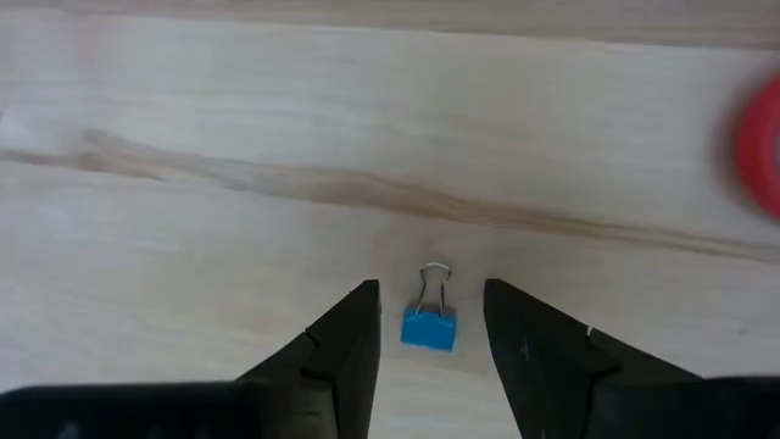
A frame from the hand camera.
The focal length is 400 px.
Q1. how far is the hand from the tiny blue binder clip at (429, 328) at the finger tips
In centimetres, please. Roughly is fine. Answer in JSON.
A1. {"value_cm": 1}

